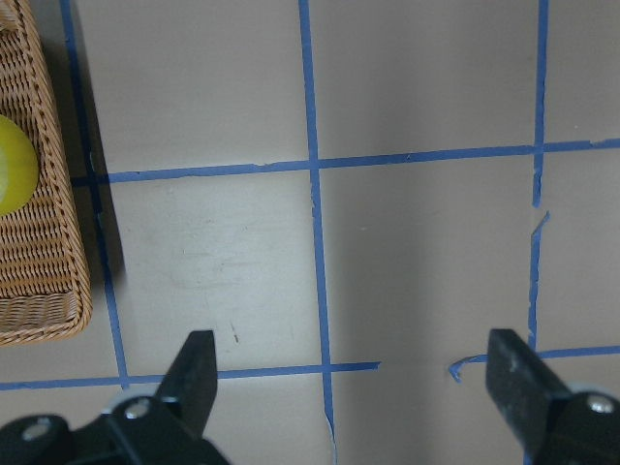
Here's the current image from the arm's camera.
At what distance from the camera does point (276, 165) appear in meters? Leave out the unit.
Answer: 0.476
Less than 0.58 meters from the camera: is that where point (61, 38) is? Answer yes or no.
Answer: Yes.
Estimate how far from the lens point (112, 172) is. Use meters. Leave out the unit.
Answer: 0.478
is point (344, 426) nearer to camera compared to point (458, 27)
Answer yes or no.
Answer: No.
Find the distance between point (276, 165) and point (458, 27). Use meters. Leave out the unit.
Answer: 0.228
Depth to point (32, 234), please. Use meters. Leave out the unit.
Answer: 0.482
